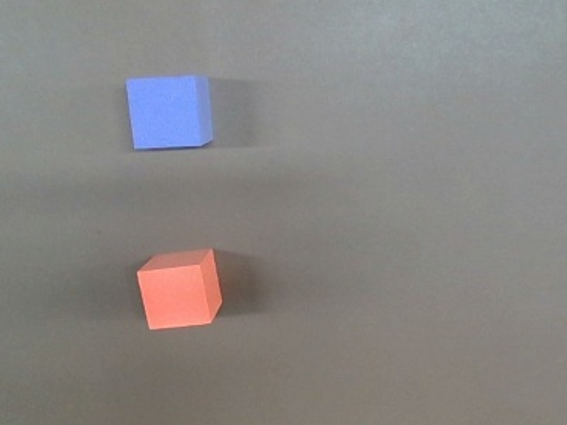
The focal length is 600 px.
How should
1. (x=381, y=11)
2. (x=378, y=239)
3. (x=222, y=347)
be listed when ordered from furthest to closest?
1. (x=222, y=347)
2. (x=378, y=239)
3. (x=381, y=11)

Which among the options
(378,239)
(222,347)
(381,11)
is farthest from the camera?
(222,347)

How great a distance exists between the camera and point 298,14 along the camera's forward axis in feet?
1.85

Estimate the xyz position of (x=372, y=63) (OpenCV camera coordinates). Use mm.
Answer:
(84, -138, 567)

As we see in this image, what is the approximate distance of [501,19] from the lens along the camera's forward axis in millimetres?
548

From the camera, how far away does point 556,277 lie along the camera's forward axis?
1.951 feet

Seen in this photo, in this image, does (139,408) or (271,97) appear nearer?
(271,97)

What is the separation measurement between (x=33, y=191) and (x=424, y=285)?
0.41 metres

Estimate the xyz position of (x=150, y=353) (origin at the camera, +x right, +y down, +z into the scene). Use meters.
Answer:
(-0.146, 0.156, 0.655)

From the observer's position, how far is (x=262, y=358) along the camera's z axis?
2.115 feet

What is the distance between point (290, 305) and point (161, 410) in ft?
0.65

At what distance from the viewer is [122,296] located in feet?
2.11

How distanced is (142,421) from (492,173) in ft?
1.54

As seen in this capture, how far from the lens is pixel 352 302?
621mm

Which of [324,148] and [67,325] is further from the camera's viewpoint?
[67,325]

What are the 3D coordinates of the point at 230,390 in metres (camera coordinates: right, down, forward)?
(-0.059, 0.199, 0.657)

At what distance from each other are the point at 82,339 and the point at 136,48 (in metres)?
0.31

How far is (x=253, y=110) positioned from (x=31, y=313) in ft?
1.07

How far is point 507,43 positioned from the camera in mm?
552

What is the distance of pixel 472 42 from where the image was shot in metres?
0.56

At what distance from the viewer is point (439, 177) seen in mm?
584

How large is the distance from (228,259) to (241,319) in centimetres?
6.8

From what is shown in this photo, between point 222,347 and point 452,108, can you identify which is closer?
point 452,108
